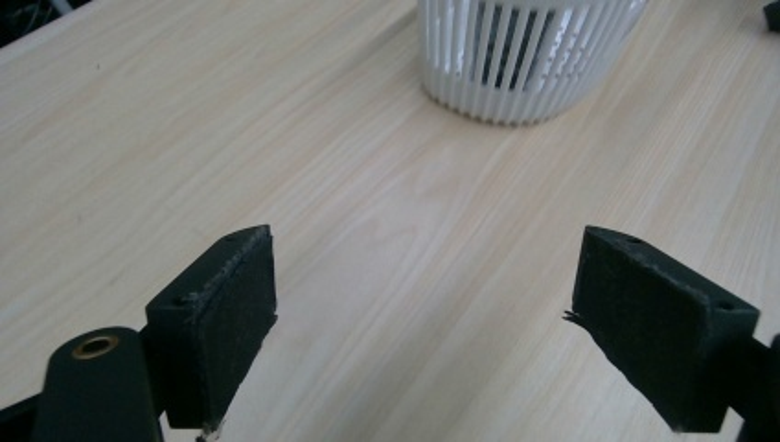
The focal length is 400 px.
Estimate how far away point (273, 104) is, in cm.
27.6
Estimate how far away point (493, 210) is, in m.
0.226
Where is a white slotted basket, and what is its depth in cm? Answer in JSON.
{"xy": [517, 54], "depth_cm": 20.6}
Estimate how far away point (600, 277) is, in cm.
8.9
